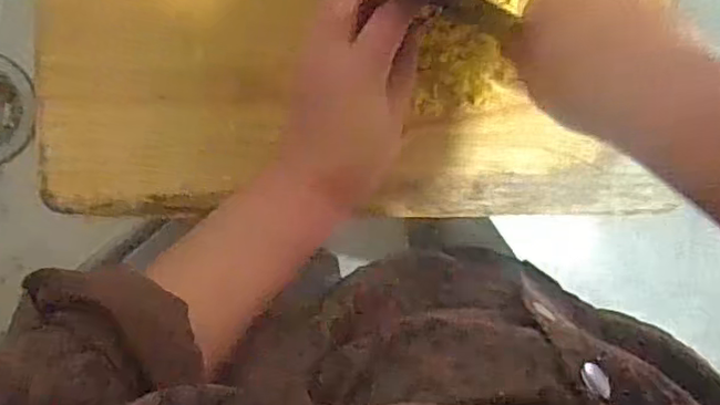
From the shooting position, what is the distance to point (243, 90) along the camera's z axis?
1.432 ft

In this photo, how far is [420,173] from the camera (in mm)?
463

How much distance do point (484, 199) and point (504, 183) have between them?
0.059 feet

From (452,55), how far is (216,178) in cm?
17.3

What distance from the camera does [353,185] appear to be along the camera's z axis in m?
0.414

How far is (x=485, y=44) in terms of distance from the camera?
0.447 metres

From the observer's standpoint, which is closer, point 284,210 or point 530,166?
point 284,210

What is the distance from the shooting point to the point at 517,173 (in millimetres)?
474

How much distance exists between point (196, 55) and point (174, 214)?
101 millimetres

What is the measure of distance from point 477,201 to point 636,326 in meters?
0.132

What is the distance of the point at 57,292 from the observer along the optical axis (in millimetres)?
313

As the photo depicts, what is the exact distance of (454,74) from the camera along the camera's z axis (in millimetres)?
451

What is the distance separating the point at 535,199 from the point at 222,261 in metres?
0.216

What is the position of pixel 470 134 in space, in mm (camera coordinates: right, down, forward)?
(75, -48, 464)

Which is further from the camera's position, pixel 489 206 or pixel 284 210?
pixel 489 206

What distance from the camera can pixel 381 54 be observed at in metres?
0.391

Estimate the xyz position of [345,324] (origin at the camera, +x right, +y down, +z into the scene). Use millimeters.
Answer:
(-7, 57, 337)

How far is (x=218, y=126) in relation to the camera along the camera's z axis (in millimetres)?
436

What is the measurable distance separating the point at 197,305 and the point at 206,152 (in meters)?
0.095

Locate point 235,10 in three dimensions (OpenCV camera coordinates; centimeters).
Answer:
(-8.0, -12.5, 43.1)
